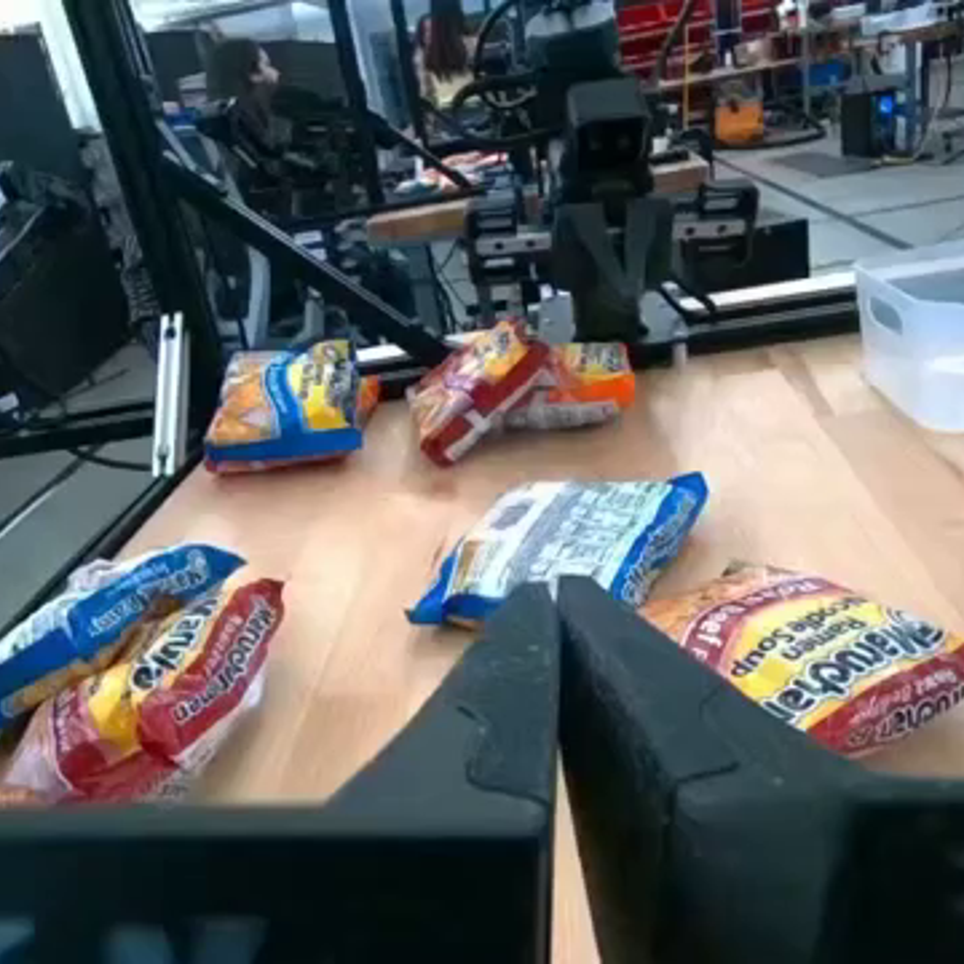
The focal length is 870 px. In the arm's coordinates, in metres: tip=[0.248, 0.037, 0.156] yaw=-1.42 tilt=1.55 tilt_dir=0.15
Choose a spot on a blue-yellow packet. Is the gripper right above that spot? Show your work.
Blue-yellow packet: pixel (73, 633)
Where the gripper would land: below the image
Offset right in the image: about -0.200 m
Offset up in the image: about 0.228 m
Image right, in the arm's axes = (cos(yaw), sin(yaw)) = (cos(-1.42), sin(-1.42)) = (0.150, -0.989)
Image up, in the arm's axes = (-sin(yaw), cos(yaw)) = (0.989, 0.150)
Move = offset right * image right + offset up * image up = -0.200 * (0.150, -0.989) + 0.228 * (0.989, 0.150) = (0.195, 0.232) m
Goal = tip + move = (0.248, 0.037) + (0.195, 0.232) = (0.443, 0.269) m
Distance to move = sqrt(0.195^2 + 0.232^2) = 0.303 m
Lined up (within 0.02 m)? 0.303 >= 0.02, so no
